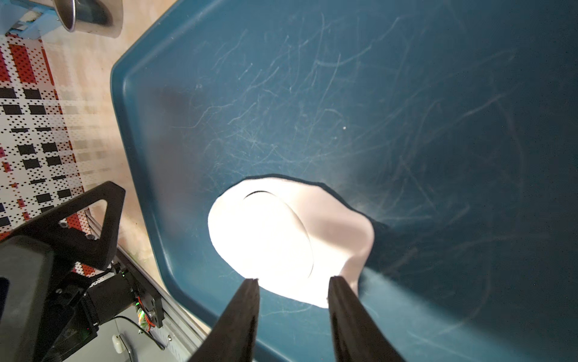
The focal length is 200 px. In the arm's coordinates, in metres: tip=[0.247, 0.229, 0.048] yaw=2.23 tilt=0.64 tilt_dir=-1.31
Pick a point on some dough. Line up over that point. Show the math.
Dough: at (360, 237)
Spot straight below the gripper: (322, 258)
Error right in the picture ≈ 0.020 m
Error up in the picture ≈ 0.018 m
Picture right, in the arm's axes = (cos(yaw), sin(yaw)) = (cos(2.23), sin(2.23)) = (-0.612, 0.790)
Picture up, in the arm's axes = (-sin(yaw), cos(yaw)) = (-0.790, -0.612)
Move = error right × picture right + error up × picture up = 0.020 × (-0.612, 0.790) + 0.018 × (-0.790, -0.612) = (-0.026, 0.005) m
Goal = tip + move = (0.247, 0.229) + (-0.026, 0.005) = (0.221, 0.234) m
Length of the move = √((-0.026)² + 0.005²) = 0.026 m
Lined up before moving (within 0.02 m)? 0.026 ≥ 0.02, so no
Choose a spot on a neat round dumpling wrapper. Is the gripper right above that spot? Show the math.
Neat round dumpling wrapper: at (275, 237)
Spot straight below the gripper: (322, 258)
Error right in the picture ≈ -0.036 m
Error up in the picture ≈ 0.001 m
Picture right, in the arm's axes = (cos(yaw), sin(yaw)) = (cos(2.23), sin(2.23)) = (-0.612, 0.790)
Picture up, in the arm's axes = (-sin(yaw), cos(yaw)) = (-0.790, -0.612)
Move = error right × picture right + error up × picture up = -0.036 × (-0.612, 0.790) + 0.001 × (-0.790, -0.612) = (0.021, -0.029) m
Goal = tip + move = (0.247, 0.229) + (0.021, -0.029) = (0.268, 0.200) m
Length of the move = √(0.021² + (-0.029)²) = 0.036 m
Lined up (within 0.02 m)? 0.036 ≥ 0.02, so no
